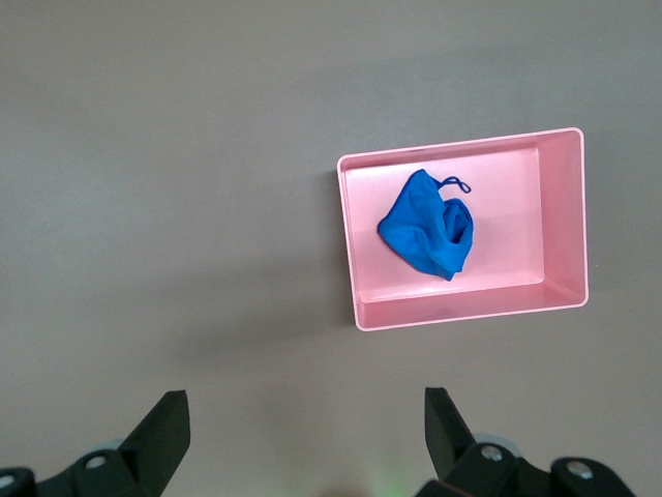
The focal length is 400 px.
Measured left/right from the fingertips, the bin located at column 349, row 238 sits 4cm right.
In the gripper's forward direction, the gap from the tips to the bin measures 41cm.
To bring the jaws onto the bin vertically in the wrist view, the gripper should travel 3cm up.
